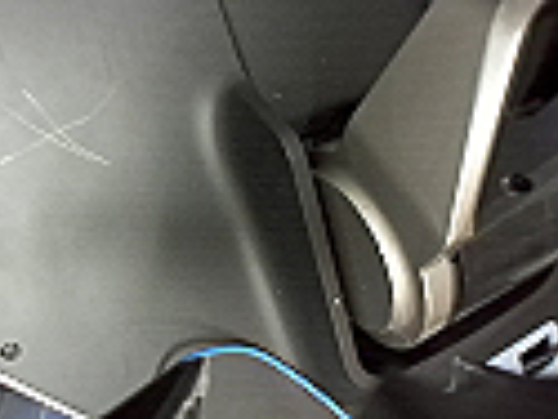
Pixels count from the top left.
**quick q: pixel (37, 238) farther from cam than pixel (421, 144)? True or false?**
True

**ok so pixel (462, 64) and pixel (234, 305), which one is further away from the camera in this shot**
pixel (234, 305)

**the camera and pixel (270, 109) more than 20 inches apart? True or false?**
False

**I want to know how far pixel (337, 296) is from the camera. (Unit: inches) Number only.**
9.8

